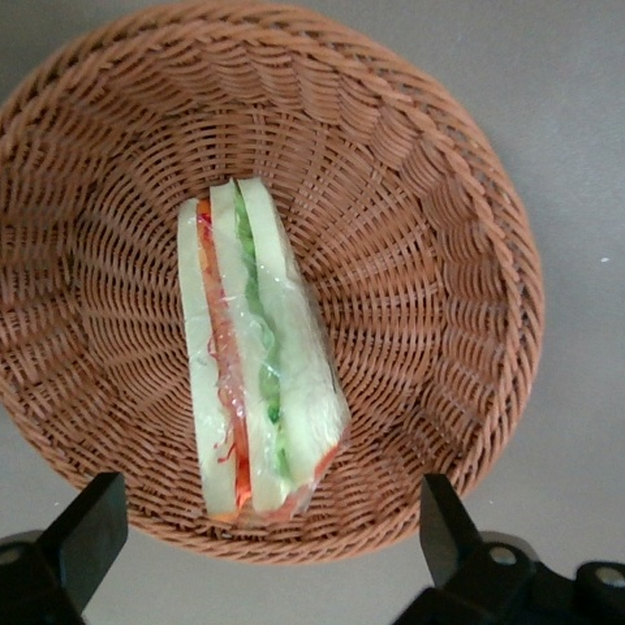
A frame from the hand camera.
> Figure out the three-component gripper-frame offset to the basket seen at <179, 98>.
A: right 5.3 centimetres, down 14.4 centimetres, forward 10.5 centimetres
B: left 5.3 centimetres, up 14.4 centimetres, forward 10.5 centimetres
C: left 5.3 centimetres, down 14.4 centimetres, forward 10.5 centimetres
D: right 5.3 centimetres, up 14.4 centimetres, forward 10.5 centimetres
B
